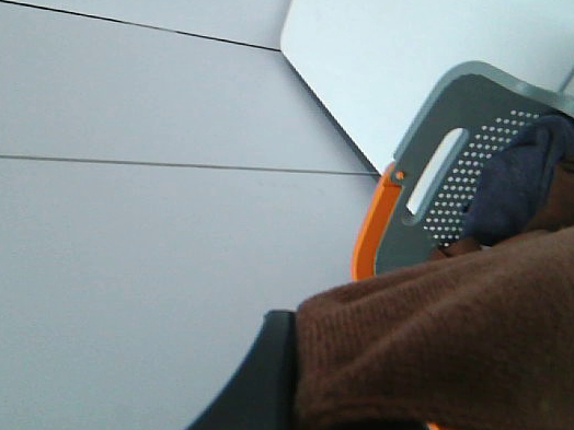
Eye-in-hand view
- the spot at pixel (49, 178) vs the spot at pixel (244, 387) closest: spot at pixel (244, 387)
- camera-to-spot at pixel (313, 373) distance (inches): 3.6
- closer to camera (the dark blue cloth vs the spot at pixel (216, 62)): dark blue cloth
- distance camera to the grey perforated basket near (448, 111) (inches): 16.6
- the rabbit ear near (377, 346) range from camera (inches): Not in the image
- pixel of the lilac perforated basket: Not in view
